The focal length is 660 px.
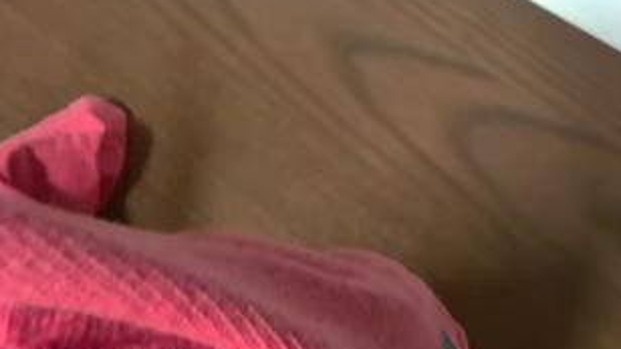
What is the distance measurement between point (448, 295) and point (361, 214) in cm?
6.7

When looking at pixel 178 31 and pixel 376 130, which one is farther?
pixel 178 31

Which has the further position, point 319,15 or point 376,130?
point 319,15

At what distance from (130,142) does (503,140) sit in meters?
0.225

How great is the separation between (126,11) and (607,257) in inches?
13.50

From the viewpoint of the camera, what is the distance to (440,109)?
1.298 feet

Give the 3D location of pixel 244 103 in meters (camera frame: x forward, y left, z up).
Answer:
(0.413, 0.039, 0.044)

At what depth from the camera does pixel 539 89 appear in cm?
39.3

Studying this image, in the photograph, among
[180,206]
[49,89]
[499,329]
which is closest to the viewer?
[499,329]

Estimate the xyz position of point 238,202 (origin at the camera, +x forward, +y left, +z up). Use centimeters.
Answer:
(38.8, 4.0, -1.6)

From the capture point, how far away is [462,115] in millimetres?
393

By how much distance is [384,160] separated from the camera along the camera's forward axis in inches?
15.25

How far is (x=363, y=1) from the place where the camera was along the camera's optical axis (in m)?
0.435

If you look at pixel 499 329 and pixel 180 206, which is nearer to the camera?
pixel 499 329

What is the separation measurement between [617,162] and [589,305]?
89 mm

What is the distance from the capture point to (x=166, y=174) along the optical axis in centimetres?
40.0

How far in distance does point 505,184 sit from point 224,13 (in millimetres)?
216

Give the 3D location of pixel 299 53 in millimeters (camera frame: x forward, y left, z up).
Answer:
(423, 6, 78)

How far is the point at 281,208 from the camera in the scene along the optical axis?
38.3cm

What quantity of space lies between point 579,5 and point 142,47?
0.283 metres

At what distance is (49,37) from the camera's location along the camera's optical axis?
1.476 feet

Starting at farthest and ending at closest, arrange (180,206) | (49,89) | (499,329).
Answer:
(49,89) → (180,206) → (499,329)

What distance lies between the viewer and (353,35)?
424mm
